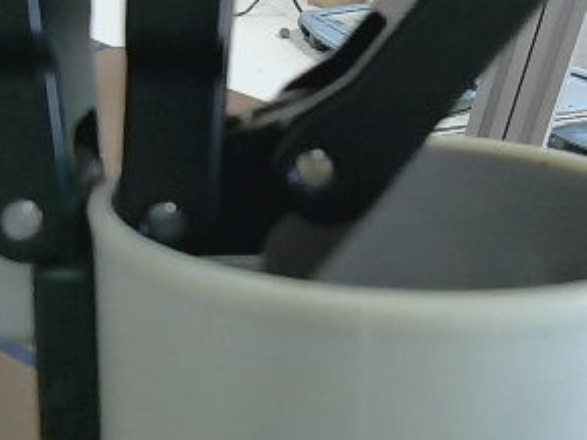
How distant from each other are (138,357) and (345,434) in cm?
2.9

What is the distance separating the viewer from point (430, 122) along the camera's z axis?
11.9 cm

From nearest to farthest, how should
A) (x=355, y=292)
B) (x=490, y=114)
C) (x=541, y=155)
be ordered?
(x=355, y=292) → (x=541, y=155) → (x=490, y=114)

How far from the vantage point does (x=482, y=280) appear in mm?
168

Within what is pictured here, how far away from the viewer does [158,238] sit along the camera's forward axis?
123mm

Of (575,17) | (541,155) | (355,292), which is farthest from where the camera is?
(575,17)

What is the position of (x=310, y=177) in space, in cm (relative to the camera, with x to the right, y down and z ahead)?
(0.2, -0.6, 12.3)

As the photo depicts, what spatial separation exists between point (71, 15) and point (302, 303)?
2.07 inches

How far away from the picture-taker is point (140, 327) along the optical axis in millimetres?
116

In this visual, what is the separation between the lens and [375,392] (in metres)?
0.105

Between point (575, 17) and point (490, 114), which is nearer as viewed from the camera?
point (575, 17)

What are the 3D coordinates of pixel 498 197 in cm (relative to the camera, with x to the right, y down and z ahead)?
(3.5, -0.4, 16.1)

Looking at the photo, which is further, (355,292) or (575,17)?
(575,17)

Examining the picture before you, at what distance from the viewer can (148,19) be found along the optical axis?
0.111m

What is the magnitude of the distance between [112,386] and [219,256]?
0.073 feet

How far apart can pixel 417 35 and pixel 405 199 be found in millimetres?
54

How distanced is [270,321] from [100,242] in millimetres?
29

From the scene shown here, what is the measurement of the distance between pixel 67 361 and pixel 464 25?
0.072 metres

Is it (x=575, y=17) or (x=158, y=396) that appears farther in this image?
(x=575, y=17)

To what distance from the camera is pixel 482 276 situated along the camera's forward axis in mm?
168

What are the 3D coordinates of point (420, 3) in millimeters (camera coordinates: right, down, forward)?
(16, -27, 114)

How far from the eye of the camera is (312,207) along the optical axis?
12.4cm

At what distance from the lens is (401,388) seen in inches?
4.11
